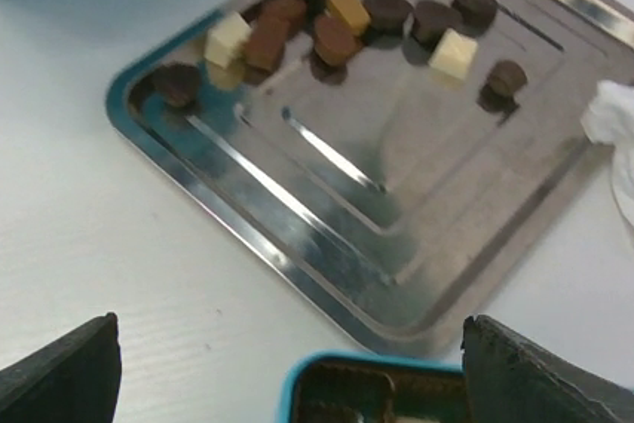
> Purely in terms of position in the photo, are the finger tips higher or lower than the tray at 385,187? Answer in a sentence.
In the photo, the finger tips appear lower than the tray at 385,187.
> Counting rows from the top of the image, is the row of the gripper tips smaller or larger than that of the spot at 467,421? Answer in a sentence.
The row number is smaller for the gripper tips.
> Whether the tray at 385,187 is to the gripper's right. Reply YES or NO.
YES
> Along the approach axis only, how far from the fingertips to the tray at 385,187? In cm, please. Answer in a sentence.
The forward distance from the fingertips along the tool axis to the tray at 385,187 is 20.1 cm.
